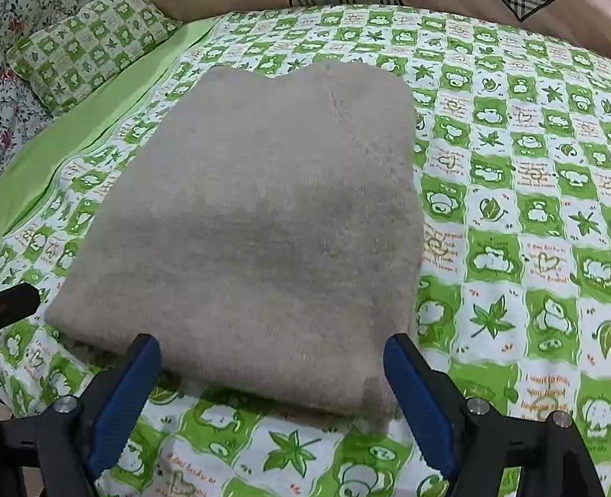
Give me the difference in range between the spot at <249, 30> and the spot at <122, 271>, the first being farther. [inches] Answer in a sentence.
The spot at <249, 30> is farther from the camera than the spot at <122, 271> by 12.6 inches.

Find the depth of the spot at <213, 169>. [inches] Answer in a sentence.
Looking through the camera, the spot at <213, 169> is about 8.2 inches away.

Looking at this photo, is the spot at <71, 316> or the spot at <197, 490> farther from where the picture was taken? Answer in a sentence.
Of the pair the spot at <71, 316> and the spot at <197, 490>, the one farther out is the spot at <71, 316>.

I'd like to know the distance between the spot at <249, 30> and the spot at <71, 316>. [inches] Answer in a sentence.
A string stretched from the spot at <249, 30> to the spot at <71, 316> would measure 21.7 inches.

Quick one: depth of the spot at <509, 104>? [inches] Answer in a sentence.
The camera's distance to the spot at <509, 104> comes out to 11.7 inches.

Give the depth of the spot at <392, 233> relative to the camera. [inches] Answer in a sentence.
From the lens, the spot at <392, 233> is about 6.8 inches away.

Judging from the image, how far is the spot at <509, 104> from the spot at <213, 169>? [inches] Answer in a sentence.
The spot at <509, 104> and the spot at <213, 169> sit about 12.8 inches from each other.

